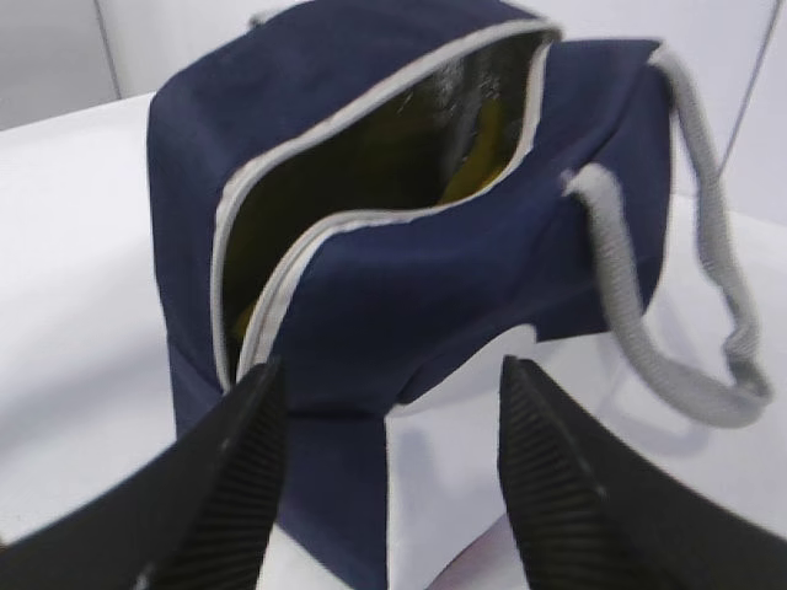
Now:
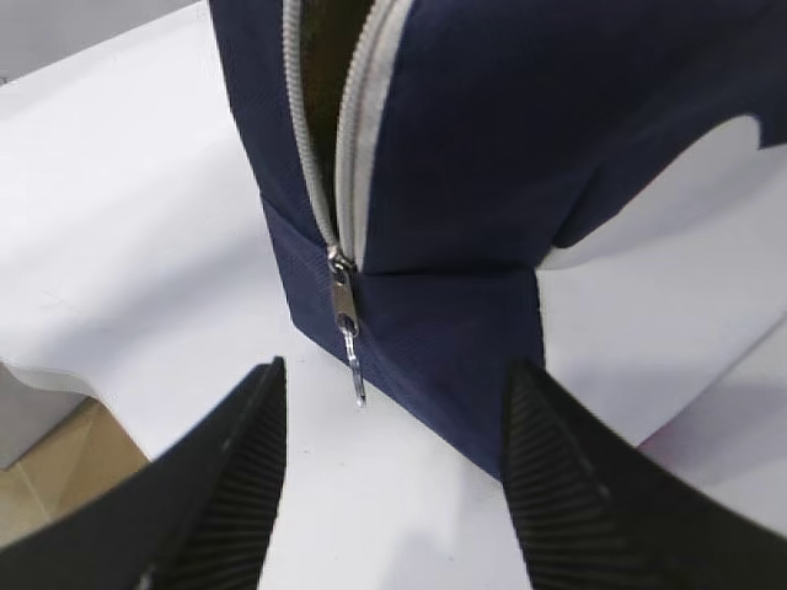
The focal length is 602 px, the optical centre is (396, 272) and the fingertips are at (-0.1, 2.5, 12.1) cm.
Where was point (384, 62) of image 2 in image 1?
[285, 294]
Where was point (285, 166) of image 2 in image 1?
[197, 330]
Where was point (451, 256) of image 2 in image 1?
[322, 406]
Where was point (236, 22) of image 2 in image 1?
[173, 224]
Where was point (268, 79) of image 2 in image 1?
[194, 270]
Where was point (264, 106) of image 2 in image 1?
[186, 283]
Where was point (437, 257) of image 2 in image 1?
[311, 407]
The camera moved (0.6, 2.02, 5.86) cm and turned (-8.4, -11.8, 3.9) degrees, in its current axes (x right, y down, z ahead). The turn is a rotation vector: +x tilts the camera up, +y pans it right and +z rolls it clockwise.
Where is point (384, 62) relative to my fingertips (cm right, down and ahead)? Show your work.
In image 1: (285, 294)
Lens distortion: small
With the camera's turn undone = (285, 294) rotated by (8.4, 11.8, -3.9) degrees = (409, 209)
Shift in y = 209 − 62 = 147 px
Pixels from centre = 209 − 272 = -63 px
Depth = (focal length × move down − pixels from centre × move ahead) / shift = (602 × 2.02 − (-63) × 5.86) / 147 = (1216.04 − (-369.18)) / 147 = 1585.22 / 147 = 10.8 cm
Right of the camera = (x − centre x) × depth / focal length = (384 − 396) × 10.8 / 602 = -0.2 cm
Down from the camera = (y − centre y) × depth / focal length = (62 − 272) × 10.8 / 602 = -3.8 cm
Offset = (right, down, depth) − fingertips = (-0.2, -3.8, 10.8) − (-0.1, 2.5, 12.1) = (-0.1, -6.3, -1.3) cm
Would the fingertips close on that exact spot? no
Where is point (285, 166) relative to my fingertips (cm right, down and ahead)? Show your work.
In image 1: (197, 330)
Lens distortion: small
With the camera's turn undone = (197, 330) rotated by (8.4, 11.8, -3.9) degrees = (329, 249)
Shift in y = 249 − 166 = 83 px
Pixels from centre = 249 − 272 = -23 px
Depth = (focal length × move down − pixels from centre × move ahead) / shift = (602 × 2.02 − (-23) × 5.86) / 83 = (1216.04 − (-134.78)) / 83 = 1350.82 / 83 = 16.3 cm
Right of the camera = (x − centre x) × depth / focal length = (285 − 396) × 16.3 / 602 = -3.0 cm
Down from the camera = (y − centre y) × depth / focal length = (166 − 272) × 16.3 / 602 = -2.9 cm
Offset = (right, down, depth) − fingertips = (-3.0, -2.9, 16.3) − (-0.1, 2.5, 12.1) = (-2.9, -5.4, 4.2) cm
Would the fingertips close on that exact spot? no
